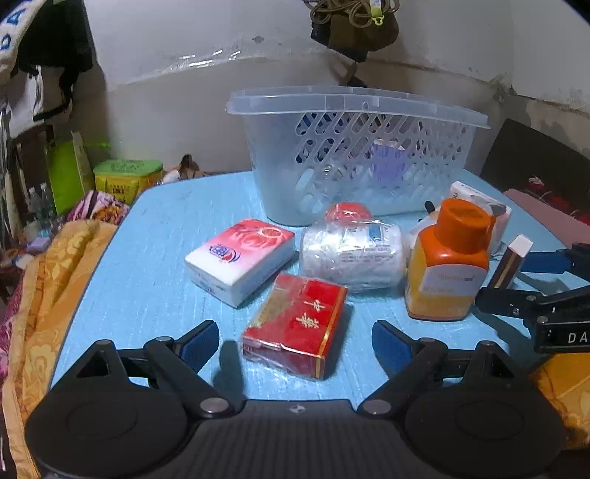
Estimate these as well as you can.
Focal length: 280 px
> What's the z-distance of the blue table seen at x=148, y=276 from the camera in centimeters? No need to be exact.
21 cm
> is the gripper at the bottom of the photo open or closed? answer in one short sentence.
the gripper is open.
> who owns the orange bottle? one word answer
unknown
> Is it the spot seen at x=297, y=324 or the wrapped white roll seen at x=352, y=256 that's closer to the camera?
the spot seen at x=297, y=324
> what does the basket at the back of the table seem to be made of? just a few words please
clear plastic
